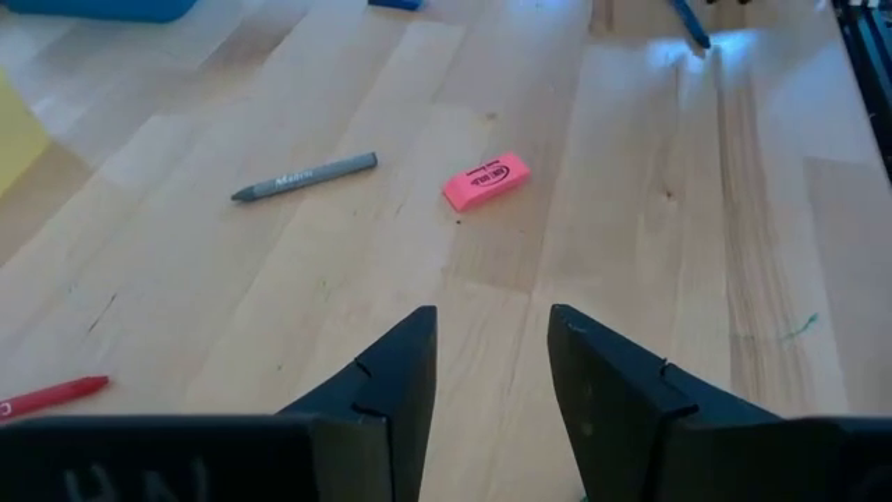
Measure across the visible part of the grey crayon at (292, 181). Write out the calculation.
True size ~ 9.0 cm
Endpoints: (232, 199), (377, 158)
Size in the image = sqrt((377 - 232)**2 + (199 - 158)**2) = 151 px
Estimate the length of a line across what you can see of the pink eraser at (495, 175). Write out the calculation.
True size ~ 5.3 cm
Endpoints: (447, 200), (524, 161)
Size in the image = sqrt((524 - 447)**2 + (200 - 161)**2) = 86 px
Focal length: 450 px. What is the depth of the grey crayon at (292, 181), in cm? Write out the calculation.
Distance from the camera = focal length * true size / size in the image = 450 * 9.0 / 151 = 26.8 cm
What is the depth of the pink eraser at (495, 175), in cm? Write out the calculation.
Distance from the camera = focal length * true size / size in the image = 450 * 5.3 / 86 = 27.7 cm
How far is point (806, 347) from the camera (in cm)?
21.1
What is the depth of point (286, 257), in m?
0.25
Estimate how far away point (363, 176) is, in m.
0.28
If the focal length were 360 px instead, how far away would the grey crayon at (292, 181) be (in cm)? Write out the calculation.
Distance from the camera = focal length * true size / size in the image = 360 * 9.0 / 151 = 21.5 cm
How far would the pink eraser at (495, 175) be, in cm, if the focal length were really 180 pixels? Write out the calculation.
Distance from the camera = focal length * true size / size in the image = 180 * 5.3 / 86 = 11.1 cm
